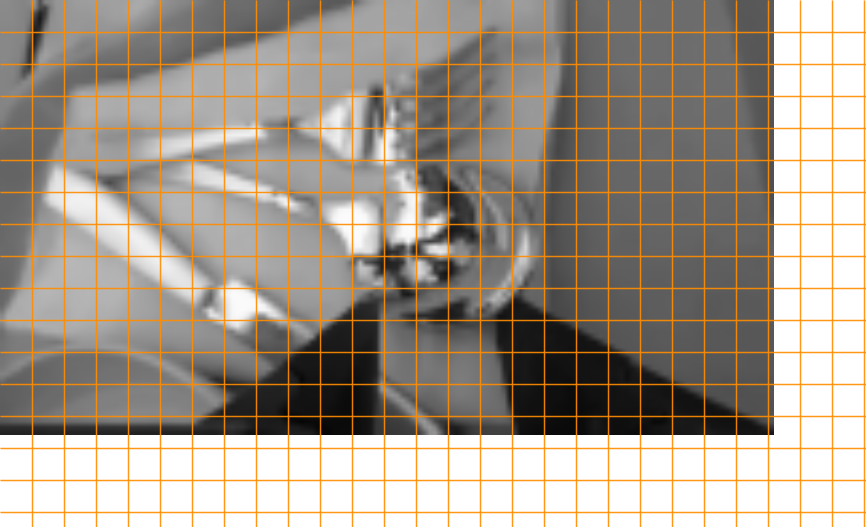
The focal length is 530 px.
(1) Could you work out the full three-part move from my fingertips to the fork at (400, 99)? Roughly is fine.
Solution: Left by 1 centimetre, then up by 4 centimetres, then forward by 6 centimetres.
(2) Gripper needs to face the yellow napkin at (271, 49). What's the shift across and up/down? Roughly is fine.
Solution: Left by 5 centimetres, then up by 5 centimetres.
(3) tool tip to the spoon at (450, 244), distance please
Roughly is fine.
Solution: 2 centimetres.
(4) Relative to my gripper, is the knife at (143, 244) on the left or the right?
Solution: Left.
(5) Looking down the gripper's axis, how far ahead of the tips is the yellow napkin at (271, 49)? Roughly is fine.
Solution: 10 centimetres.
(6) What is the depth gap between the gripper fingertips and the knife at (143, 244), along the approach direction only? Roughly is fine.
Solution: 8 centimetres.
